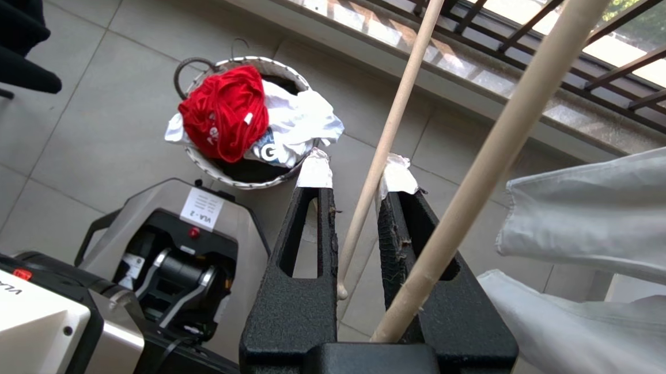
**Which direction, left or right, would you tug the red garment at (227,98) to get it farther from the middle of the image?
[A] left
[B] right**
A

**Suppose the arm on whichever side of the frame is closer handles the red garment at (227,98). Is that the right-side arm?
[A] yes
[B] no**
B

